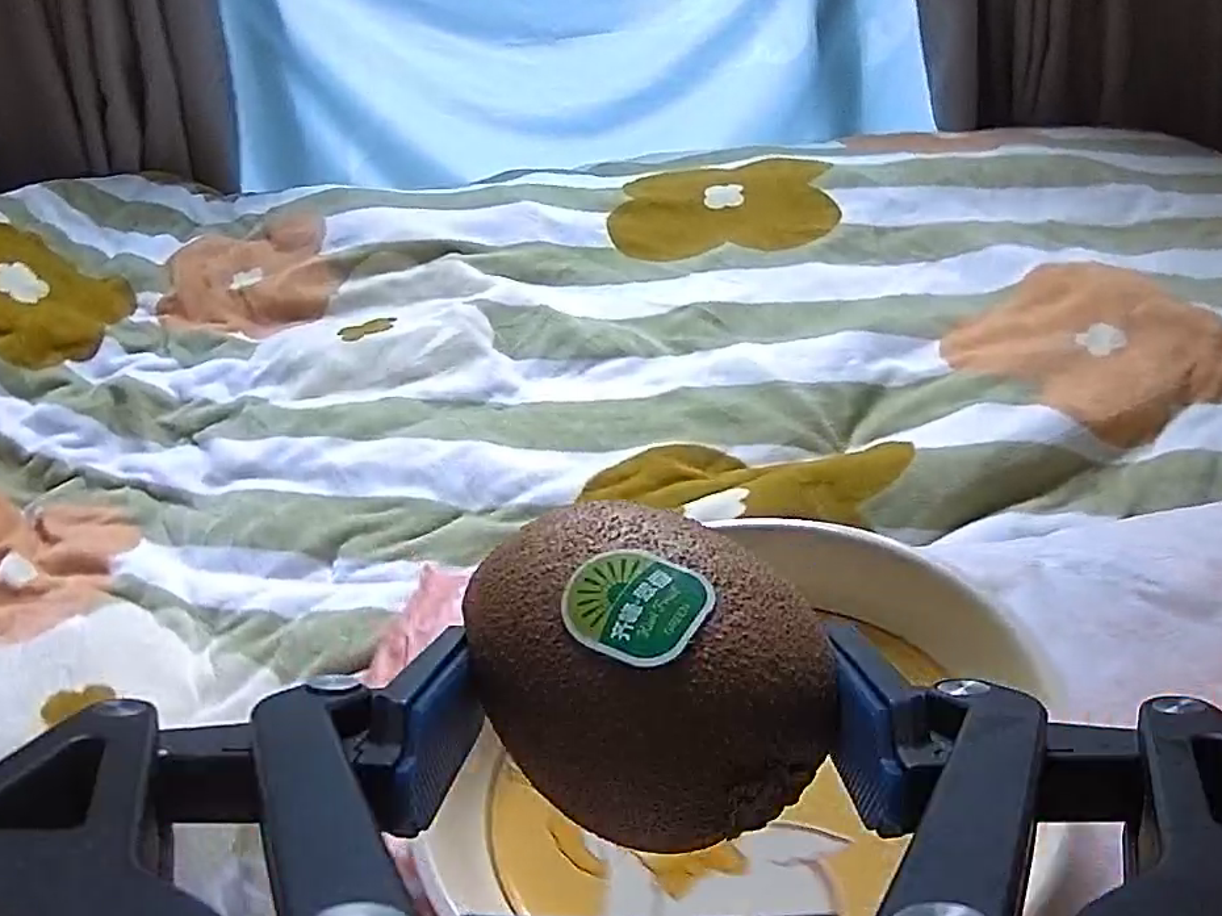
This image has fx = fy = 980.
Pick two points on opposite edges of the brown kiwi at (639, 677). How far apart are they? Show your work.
True size ~ 4.3 cm
Edge pixels: (534, 783), (756, 561)
Apparent size = sqrt((756 - 534)**2 + (783 - 561)**2) = 314 px
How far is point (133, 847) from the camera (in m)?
0.069
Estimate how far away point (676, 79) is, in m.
1.503
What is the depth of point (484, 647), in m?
0.132
